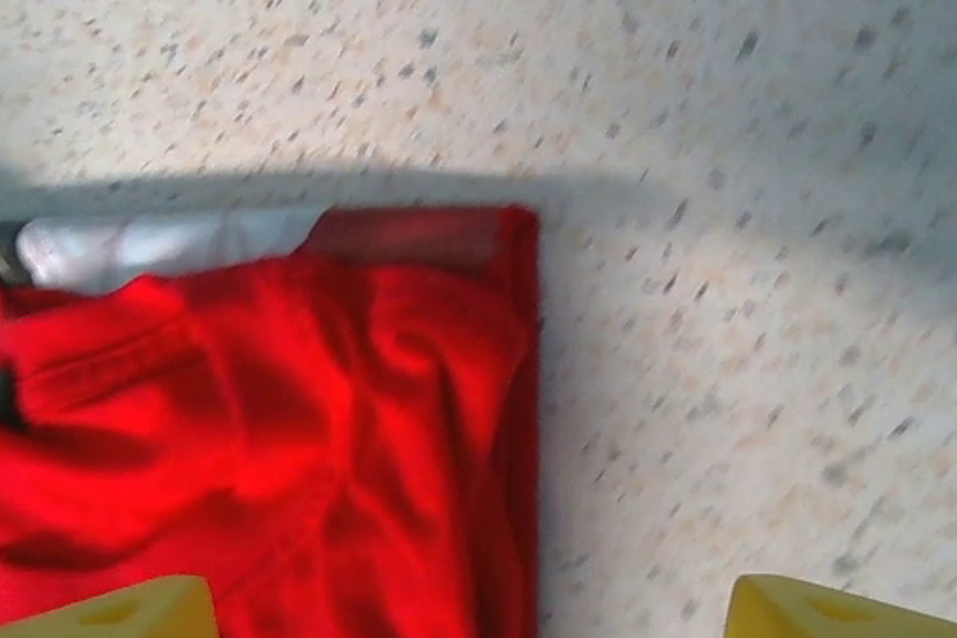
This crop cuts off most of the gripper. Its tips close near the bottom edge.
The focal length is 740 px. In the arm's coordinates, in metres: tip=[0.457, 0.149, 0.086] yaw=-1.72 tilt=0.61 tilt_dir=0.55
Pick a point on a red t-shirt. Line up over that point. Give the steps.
Red t-shirt: at (301, 428)
Spot straight below the gripper: (606, 495)
Offset right in the picture: about -0.055 m
Offset up in the picture: about 0.016 m
Picture right, in the arm's axes = (cos(yaw), sin(yaw)) = (cos(-1.72), sin(-1.72)) = (-0.149, -0.989)
Picture up, in the arm's axes = (-sin(yaw), cos(yaw)) = (0.989, -0.149)
Move = offset right * picture right + offset up * picture up = -0.055 * (-0.149, -0.989) + 0.016 * (0.989, -0.149) = (0.024, 0.052) m
New position = tip + move = (0.457, 0.149) + (0.024, 0.052) = (0.481, 0.201) m
Distance to move = sqrt(0.024^2 + 0.052^2) = 0.057 m
Lined up to begin with (within 0.02 m)? 0.057 >= 0.02, so no
